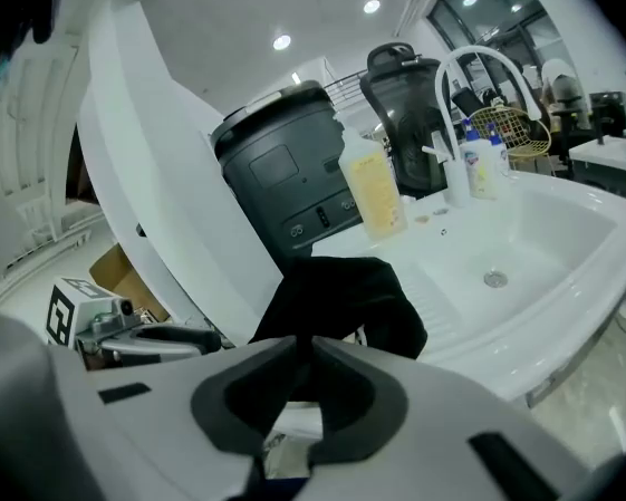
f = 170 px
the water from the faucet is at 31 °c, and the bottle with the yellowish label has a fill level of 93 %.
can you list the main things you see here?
there's a white sink with a curved faucet, a few bottles, some big dark containers, a yellow chair, a cardboard box and a black cloth-like thing by the gripper.
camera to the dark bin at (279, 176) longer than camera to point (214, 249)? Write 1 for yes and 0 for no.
1
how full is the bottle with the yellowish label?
93 %
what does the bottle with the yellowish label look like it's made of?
it looks like it's made of plastic.
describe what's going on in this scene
a gripper is close to a dark, cloth-like item beside a washbasin in a bright indoor space. bottles stand around the tap, with big dark containers behind them. ceiling lights and some furniture show up in the background.
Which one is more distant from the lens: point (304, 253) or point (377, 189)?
Point (304, 253)
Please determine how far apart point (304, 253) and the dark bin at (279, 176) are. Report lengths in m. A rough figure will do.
0.32 m
